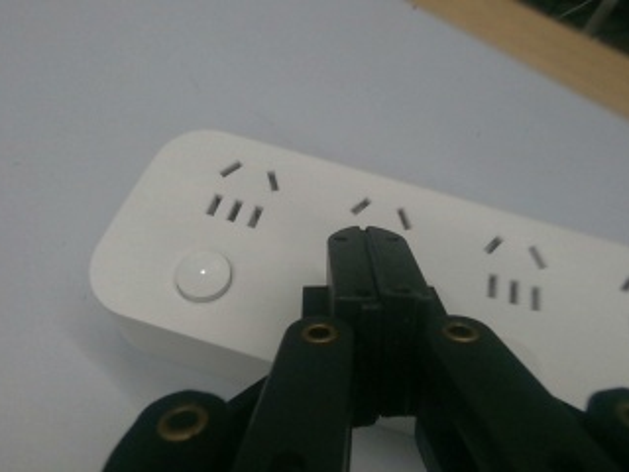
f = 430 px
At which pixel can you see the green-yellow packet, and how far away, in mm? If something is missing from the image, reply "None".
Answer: None
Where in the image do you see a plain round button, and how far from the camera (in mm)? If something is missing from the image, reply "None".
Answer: (205,276), 111 mm
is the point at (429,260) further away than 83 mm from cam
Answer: Yes
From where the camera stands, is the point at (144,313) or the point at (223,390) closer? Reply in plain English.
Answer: The point at (144,313) is closer.
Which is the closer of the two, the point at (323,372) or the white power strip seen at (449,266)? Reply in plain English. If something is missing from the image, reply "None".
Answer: Looks like the point at (323,372).
